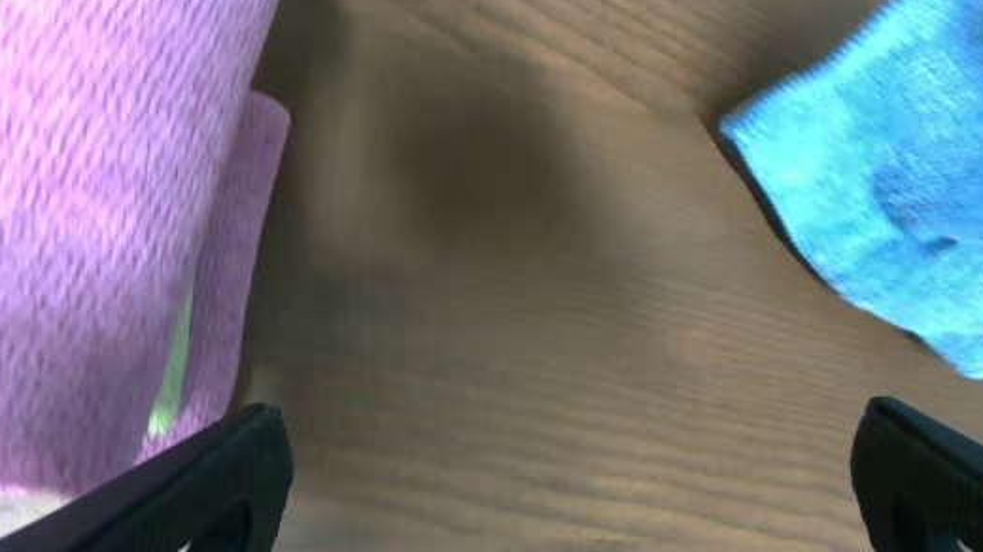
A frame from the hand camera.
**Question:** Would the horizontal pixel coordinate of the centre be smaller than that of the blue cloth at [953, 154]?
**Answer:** Yes

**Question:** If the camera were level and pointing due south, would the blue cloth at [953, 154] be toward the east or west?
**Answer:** West

